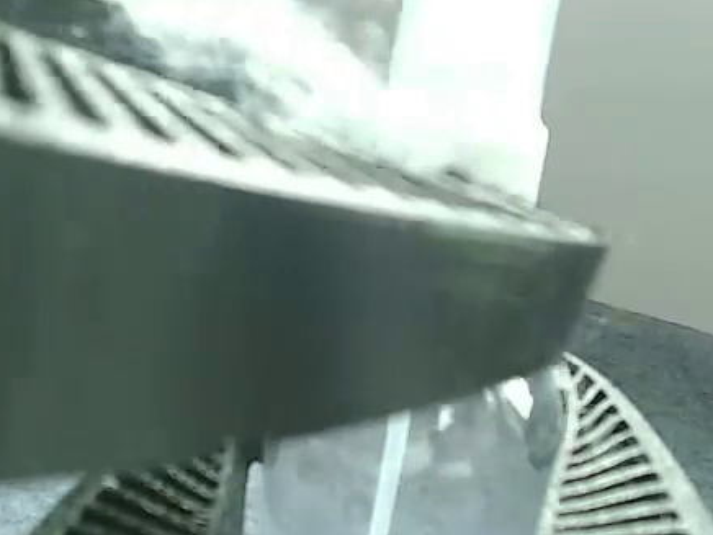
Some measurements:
Prompt: Please report the distance between the lens and point (653, 25). (in cm) Return JSON.
Response: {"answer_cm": 39.8}

Prompt: Are the camera and point (630, 216) separated by more than 18 cm? Return JSON.
Response: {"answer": true}

Prompt: quick check: point (300, 498) or point (594, 48) closer to cam? Return JSON.
Response: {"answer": "point (300, 498)"}

Prompt: If I'm looking through this camera, how far away is point (488, 113)? (in cm) Return JSON.
Response: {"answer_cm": 7.5}

Prompt: Point (393, 506) and point (620, 35): how much farther off is the second one? (in cm) Return JSON.
Response: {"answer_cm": 30.3}

Prompt: How far apart, point to point, are point (594, 48) and point (300, 498)? (in cm) Return JSON.
Response: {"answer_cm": 37.6}

